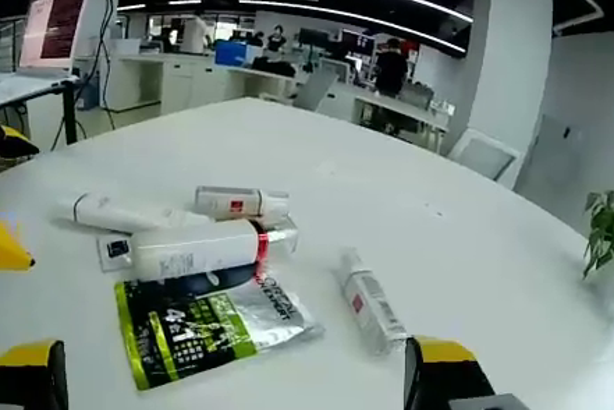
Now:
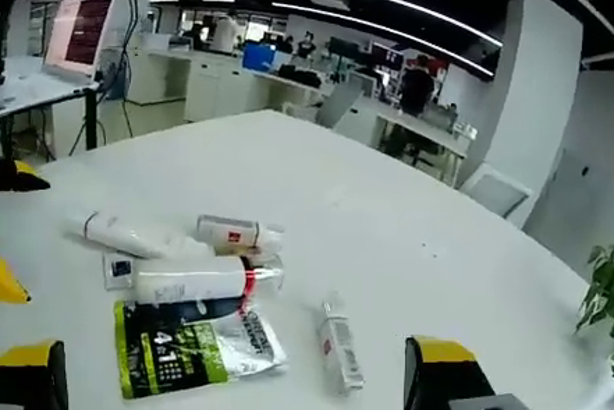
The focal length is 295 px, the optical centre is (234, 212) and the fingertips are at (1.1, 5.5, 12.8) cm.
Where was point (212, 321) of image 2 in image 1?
[227, 291]
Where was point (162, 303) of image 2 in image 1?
[168, 278]
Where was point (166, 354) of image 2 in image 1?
[181, 333]
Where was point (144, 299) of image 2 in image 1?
[147, 275]
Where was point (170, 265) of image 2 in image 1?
[173, 236]
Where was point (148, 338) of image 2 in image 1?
[157, 316]
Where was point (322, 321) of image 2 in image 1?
[346, 278]
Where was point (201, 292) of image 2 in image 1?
[211, 262]
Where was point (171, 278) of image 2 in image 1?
[177, 247]
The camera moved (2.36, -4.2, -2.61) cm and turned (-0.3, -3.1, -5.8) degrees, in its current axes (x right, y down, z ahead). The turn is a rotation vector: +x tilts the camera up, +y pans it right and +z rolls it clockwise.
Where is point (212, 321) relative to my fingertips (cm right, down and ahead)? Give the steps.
Match in image 1: (227, 291)
Lens distortion: too large to triangulate
Depth ~ 29.0 cm
Right of the camera ~ -2.3 cm
Down from the camera ~ 11.3 cm
Offset = (right, down, depth) - fingertips = (-2.3, 11.3, 29.0) - (1.1, 5.5, 12.8) = (-3.4, 5.8, 16.2) cm
Between the fingers? no
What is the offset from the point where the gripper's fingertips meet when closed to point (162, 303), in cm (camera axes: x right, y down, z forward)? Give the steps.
Match in image 1: (168, 278)
Lens distortion: too large to triangulate
Depth ~ 30.2 cm
Right of the camera ~ -7.9 cm
Down from the camera ~ 9.8 cm
Offset = (right, down, depth) - fingertips = (-7.9, 9.8, 30.2) - (1.1, 5.5, 12.8) = (-9.0, 4.3, 17.4) cm
Between the fingers? no
